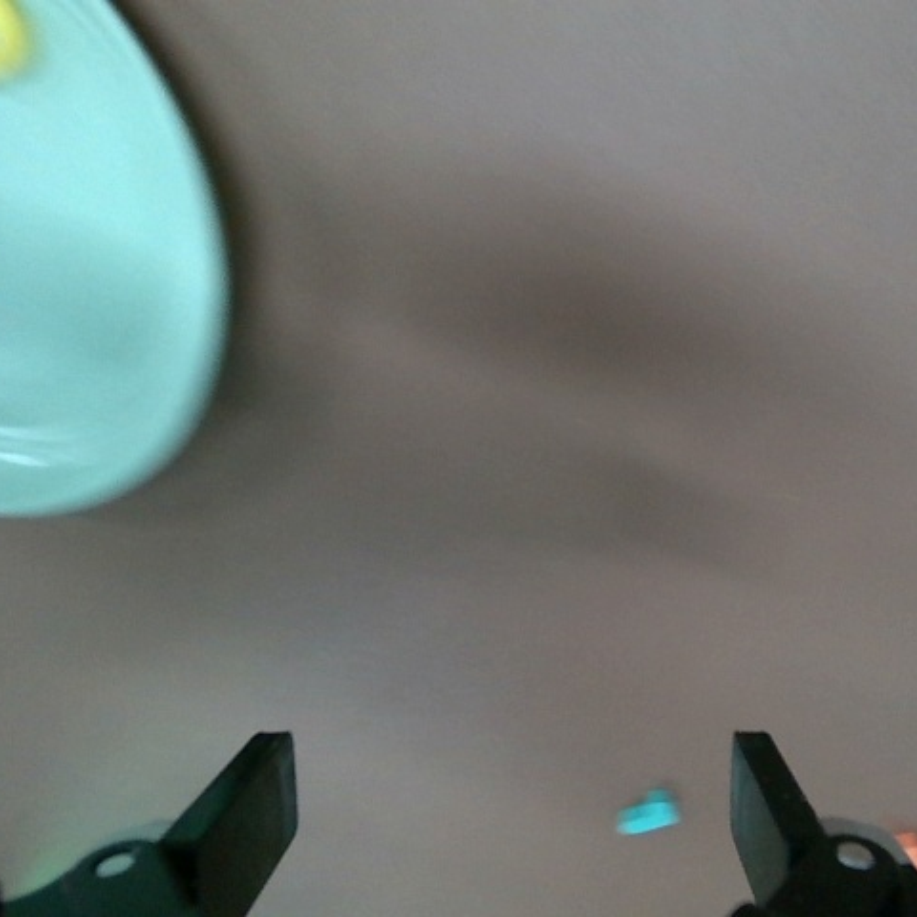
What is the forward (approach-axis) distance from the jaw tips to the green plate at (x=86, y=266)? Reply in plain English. Around 81mm to go.
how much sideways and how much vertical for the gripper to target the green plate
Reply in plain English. 142mm left and 120mm up to line up with the green plate.
